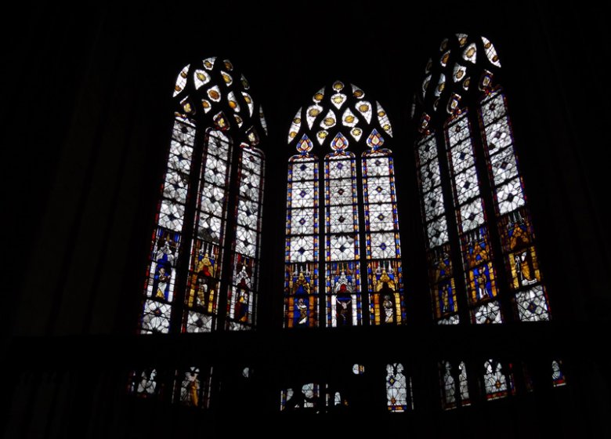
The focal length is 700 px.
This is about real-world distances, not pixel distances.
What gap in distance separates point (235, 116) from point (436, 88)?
323cm

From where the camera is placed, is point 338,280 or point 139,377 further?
point 338,280

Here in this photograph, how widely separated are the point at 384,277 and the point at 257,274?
1775 millimetres

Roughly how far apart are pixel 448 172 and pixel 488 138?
2.36 ft

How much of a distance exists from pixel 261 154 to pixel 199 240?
7.16ft

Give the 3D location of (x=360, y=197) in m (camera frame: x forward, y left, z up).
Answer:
(10.57, -0.83, 0.33)

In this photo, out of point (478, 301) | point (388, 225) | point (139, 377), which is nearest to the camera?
point (139, 377)

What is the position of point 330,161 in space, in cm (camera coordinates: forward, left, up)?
(1112, -40, 92)

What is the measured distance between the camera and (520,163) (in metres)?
8.86

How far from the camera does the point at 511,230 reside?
8672 mm

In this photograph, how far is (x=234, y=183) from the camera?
34.4 ft

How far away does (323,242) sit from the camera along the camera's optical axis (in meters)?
10.2

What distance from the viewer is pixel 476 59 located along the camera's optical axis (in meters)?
10.5

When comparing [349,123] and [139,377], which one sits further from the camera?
[349,123]

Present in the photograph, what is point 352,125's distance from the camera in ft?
37.9

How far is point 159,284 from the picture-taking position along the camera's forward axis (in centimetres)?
888

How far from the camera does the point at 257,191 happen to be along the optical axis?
10.7 m

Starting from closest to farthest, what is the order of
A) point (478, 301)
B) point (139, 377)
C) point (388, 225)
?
1. point (139, 377)
2. point (478, 301)
3. point (388, 225)

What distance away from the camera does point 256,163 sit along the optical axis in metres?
11.0

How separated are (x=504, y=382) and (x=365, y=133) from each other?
4.95m

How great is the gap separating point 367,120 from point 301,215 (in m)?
2.15

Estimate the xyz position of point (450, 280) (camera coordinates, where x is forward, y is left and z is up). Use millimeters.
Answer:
(9109, -1882, -791)
